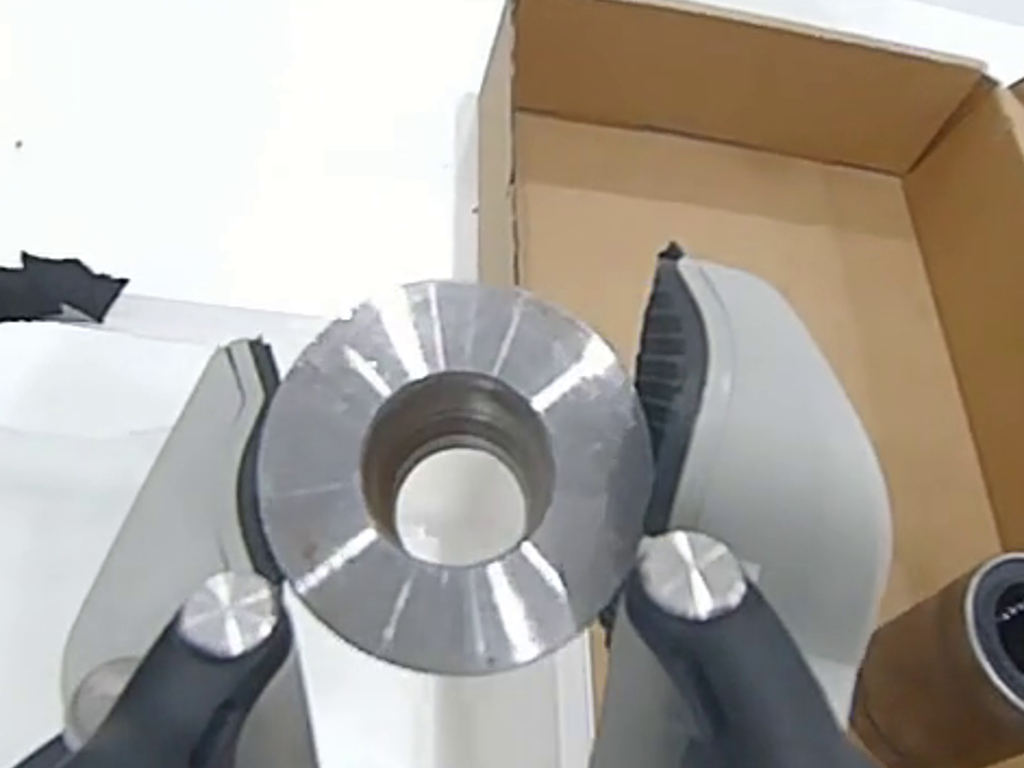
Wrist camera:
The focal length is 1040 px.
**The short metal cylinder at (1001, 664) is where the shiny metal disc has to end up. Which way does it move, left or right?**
right

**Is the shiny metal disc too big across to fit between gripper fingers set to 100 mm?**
Nope.

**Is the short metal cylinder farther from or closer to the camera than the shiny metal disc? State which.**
farther

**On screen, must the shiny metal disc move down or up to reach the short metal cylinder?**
down

